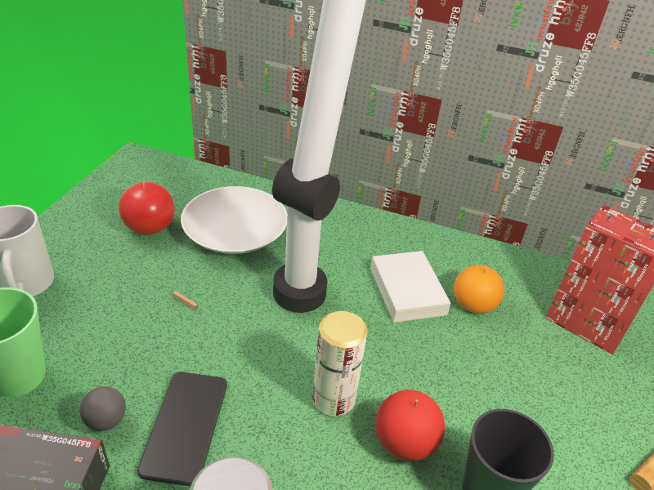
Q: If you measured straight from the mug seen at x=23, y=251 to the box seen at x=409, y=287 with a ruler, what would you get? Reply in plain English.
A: The real-world distance between the mug seen at x=23, y=251 and the box seen at x=409, y=287 is approximately 52.2 centimeters.
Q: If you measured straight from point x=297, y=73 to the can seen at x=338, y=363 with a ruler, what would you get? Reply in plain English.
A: The real-world distance between point x=297, y=73 and the can seen at x=338, y=363 is approximately 75.2 centimeters.
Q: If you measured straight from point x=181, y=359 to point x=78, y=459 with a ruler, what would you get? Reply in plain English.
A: The real-world distance between point x=181, y=359 and point x=78, y=459 is approximately 19.3 centimeters.
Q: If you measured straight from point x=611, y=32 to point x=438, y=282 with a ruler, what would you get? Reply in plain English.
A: The real-world distance between point x=611, y=32 and point x=438, y=282 is approximately 51.9 centimeters.
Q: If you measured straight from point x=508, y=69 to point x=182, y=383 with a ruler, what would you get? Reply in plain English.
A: The real-world distance between point x=508, y=69 and point x=182, y=383 is approximately 77.8 centimeters.
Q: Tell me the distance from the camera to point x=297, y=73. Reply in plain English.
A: The photo places point x=297, y=73 at a depth of 124.3 centimeters.
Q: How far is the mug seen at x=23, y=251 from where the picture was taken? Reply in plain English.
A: Looking through the camera, the mug seen at x=23, y=251 is about 79.8 centimeters away.
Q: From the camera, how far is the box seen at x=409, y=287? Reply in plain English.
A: The distance between the lens and the box seen at x=409, y=287 is 87.8 centimeters.
